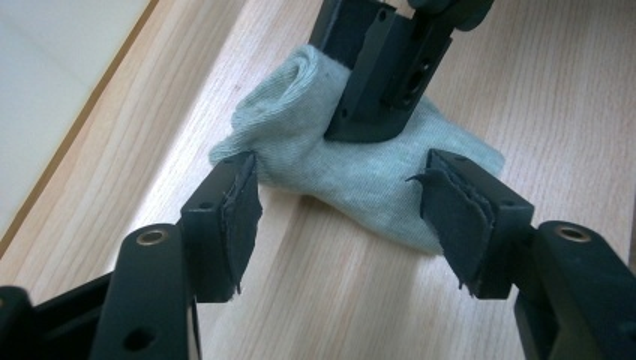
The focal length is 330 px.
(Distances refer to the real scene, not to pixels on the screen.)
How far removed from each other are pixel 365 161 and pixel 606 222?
9.2cm

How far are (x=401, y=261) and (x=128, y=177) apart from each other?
11.2 cm

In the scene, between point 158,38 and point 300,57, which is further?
point 158,38

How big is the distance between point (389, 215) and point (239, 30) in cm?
11.1

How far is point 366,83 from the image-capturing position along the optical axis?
0.304ft

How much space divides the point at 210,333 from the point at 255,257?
0.03m

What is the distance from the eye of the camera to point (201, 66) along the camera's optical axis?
145 mm

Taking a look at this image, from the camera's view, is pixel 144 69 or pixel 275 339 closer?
pixel 275 339

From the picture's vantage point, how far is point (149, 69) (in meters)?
0.15

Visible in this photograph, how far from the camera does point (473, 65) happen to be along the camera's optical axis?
5.35 inches

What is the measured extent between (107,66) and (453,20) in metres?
0.14

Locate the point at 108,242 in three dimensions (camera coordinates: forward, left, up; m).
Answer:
(0.123, 0.080, -0.024)

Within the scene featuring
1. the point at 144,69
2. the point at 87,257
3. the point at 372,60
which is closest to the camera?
the point at 372,60

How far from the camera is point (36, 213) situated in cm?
12.9

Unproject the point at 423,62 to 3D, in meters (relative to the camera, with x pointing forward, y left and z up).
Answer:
(0.091, -0.030, 0.033)

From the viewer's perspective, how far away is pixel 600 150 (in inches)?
4.79

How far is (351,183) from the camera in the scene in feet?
0.34

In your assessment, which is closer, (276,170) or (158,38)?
(276,170)

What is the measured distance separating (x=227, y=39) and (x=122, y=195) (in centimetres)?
8.2

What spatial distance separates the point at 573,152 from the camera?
0.12 m

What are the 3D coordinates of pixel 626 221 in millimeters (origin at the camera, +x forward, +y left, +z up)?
(114, -109, -15)

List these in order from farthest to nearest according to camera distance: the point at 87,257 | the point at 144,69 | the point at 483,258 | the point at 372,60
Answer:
the point at 144,69, the point at 87,257, the point at 372,60, the point at 483,258

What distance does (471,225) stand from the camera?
7.3 centimetres
